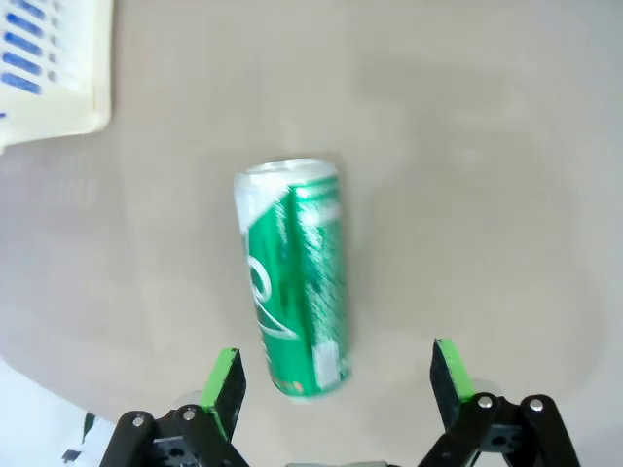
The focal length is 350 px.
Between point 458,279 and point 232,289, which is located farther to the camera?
point 232,289

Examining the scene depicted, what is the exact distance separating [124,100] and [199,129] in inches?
2.67

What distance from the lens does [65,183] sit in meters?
0.26

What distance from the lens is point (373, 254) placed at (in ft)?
0.68

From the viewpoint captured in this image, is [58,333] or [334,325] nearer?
[334,325]

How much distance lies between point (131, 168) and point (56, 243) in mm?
144

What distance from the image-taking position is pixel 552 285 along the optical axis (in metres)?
0.18

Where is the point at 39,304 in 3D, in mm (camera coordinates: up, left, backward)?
(-75, 327, -349)

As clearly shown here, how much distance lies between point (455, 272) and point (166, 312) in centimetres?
22.3

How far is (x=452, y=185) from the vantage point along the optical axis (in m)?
0.18

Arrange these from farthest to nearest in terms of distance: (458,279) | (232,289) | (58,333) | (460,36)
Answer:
(58,333), (232,289), (458,279), (460,36)

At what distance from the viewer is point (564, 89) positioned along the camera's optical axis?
0.461 feet

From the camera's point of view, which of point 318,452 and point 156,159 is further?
point 318,452

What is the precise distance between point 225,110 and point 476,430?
0.656 feet

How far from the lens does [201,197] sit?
8.92 inches

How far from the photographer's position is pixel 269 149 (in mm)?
202

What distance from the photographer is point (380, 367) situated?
0.779ft

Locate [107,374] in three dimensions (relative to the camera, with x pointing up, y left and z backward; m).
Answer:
(-0.151, 0.227, -0.349)

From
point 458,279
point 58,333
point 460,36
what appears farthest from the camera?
point 58,333

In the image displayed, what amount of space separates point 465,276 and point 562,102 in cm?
11.8

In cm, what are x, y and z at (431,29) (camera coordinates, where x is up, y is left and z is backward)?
(11.0, -6.6, -15.0)

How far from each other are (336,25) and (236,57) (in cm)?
6.0

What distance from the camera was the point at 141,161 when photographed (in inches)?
9.05
